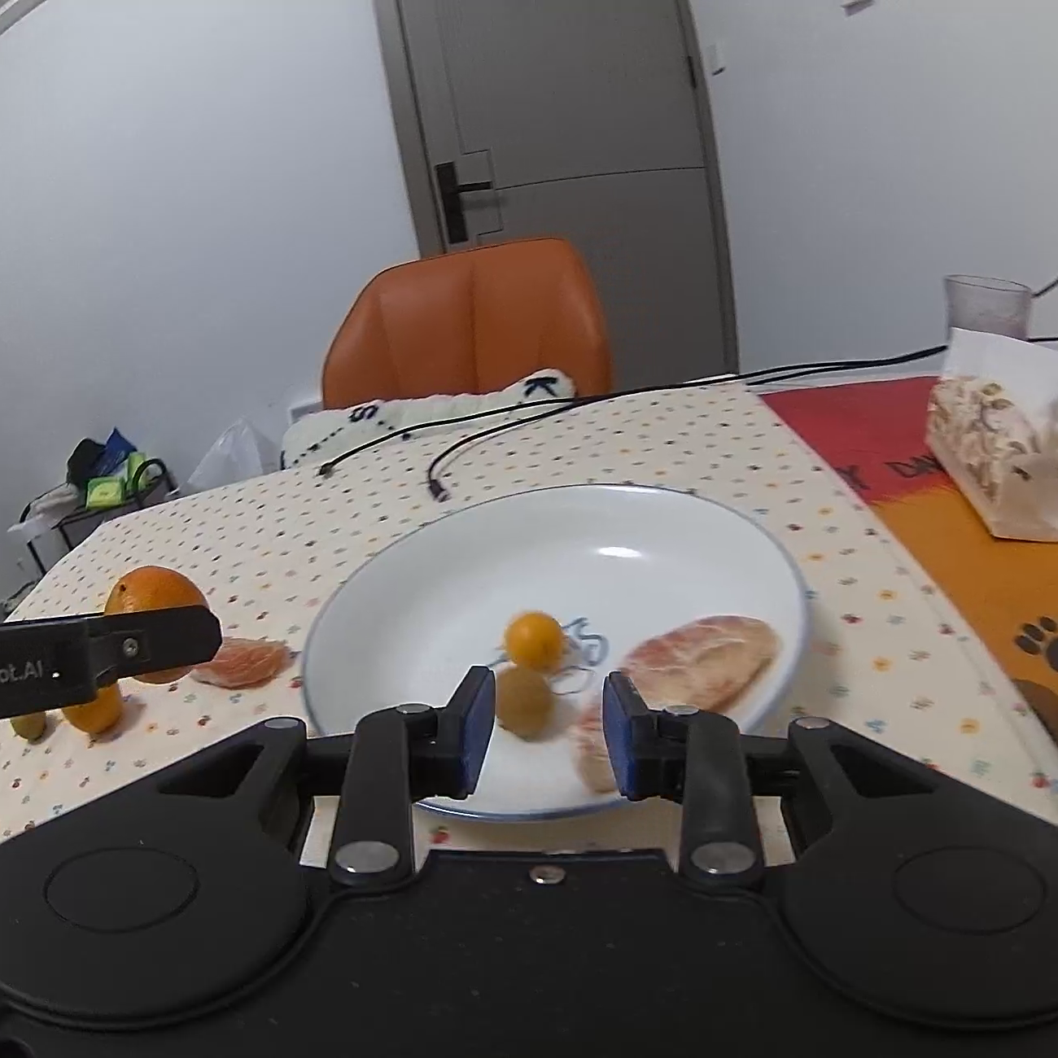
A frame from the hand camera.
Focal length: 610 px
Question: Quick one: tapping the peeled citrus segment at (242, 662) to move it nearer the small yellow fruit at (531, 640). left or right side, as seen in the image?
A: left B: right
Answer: A

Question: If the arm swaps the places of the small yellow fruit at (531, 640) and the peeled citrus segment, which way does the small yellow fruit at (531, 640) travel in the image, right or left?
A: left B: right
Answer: A

